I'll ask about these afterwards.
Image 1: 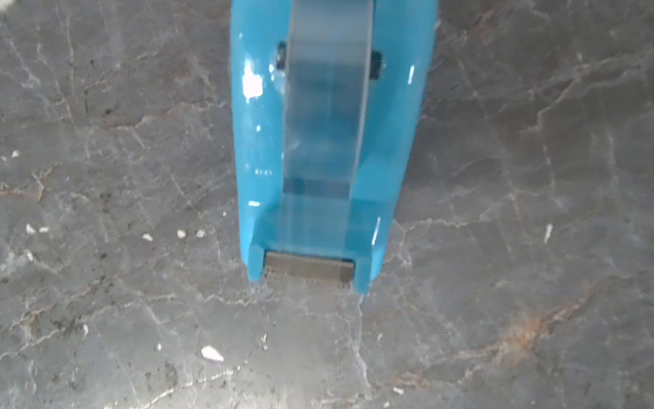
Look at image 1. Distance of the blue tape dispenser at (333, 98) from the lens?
10.1 centimeters
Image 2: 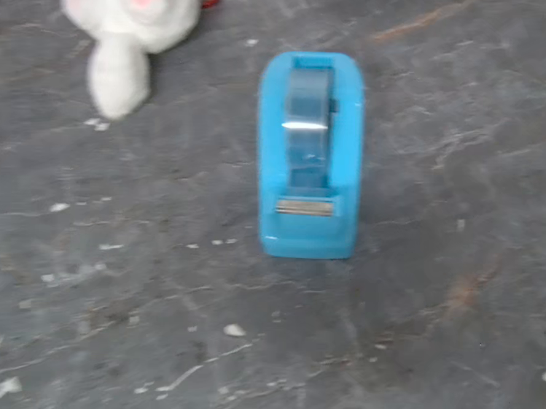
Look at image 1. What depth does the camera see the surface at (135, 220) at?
15.8 centimeters
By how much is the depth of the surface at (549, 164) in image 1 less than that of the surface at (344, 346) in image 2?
4.7 centimeters
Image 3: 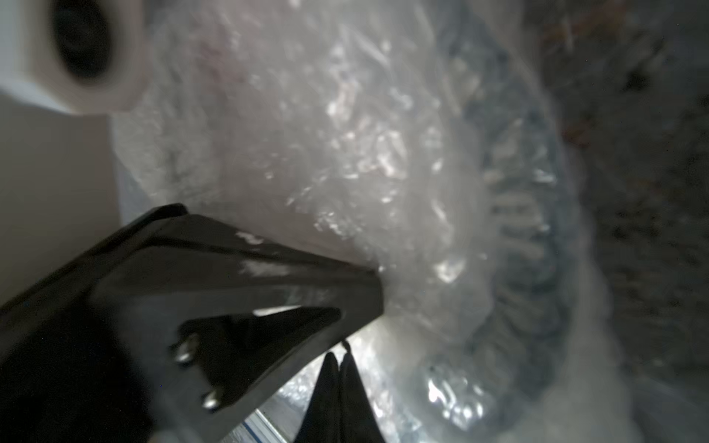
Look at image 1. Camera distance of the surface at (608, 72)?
15.1 centimeters
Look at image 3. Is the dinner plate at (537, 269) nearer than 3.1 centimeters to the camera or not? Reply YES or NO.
NO
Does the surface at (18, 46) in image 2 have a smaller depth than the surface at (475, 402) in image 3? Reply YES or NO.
NO
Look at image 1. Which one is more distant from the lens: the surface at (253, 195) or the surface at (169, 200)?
the surface at (169, 200)
